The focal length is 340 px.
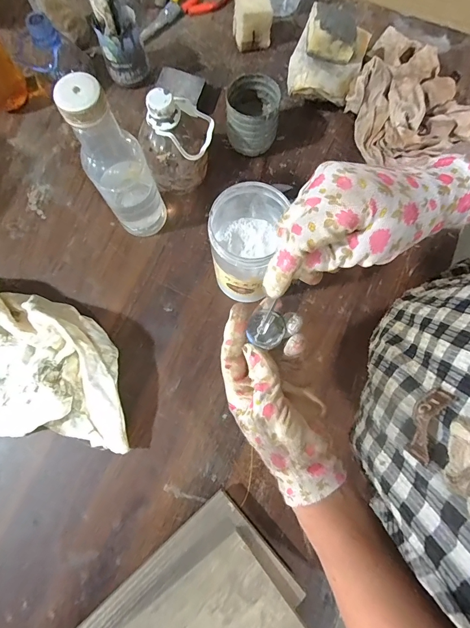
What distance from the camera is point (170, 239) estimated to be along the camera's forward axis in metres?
0.47

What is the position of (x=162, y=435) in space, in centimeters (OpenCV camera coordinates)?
(-8.9, 15.1, 41.7)

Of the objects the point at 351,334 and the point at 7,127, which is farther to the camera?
the point at 7,127

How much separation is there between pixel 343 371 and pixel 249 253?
0.637 feet

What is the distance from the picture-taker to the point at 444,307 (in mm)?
269

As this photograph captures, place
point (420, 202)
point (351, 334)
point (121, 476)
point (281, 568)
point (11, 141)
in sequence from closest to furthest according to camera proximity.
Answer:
point (420, 202)
point (281, 568)
point (121, 476)
point (351, 334)
point (11, 141)

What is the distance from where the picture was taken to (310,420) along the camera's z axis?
0.924 ft

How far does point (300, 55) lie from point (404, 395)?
456mm

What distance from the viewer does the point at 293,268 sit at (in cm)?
21.8

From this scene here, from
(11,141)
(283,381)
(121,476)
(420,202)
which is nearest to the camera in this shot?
(420,202)

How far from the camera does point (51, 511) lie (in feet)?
1.31

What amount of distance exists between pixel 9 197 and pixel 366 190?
0.50 meters

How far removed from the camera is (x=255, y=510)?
0.40 m

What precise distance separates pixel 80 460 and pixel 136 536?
11.0 centimetres

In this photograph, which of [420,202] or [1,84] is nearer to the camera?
[420,202]

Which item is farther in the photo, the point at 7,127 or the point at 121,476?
the point at 7,127

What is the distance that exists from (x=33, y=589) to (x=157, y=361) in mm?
286

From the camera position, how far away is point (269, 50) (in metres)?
0.53

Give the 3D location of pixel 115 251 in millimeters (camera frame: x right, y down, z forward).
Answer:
(-165, -86, 466)

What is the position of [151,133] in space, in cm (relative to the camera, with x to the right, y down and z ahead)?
(-10.0, -21.6, 40.3)

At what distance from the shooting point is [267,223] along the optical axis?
0.39 metres

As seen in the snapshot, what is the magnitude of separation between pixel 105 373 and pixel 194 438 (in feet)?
0.44

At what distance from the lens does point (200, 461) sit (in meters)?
0.41
